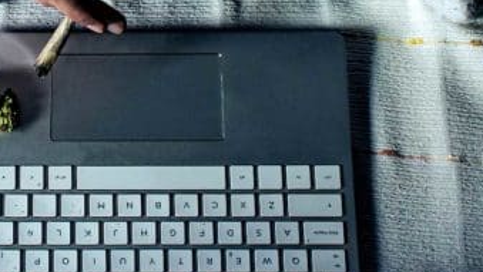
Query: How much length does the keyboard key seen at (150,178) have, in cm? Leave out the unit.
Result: 9.8
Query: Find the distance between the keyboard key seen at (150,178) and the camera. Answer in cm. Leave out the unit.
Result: 81.8
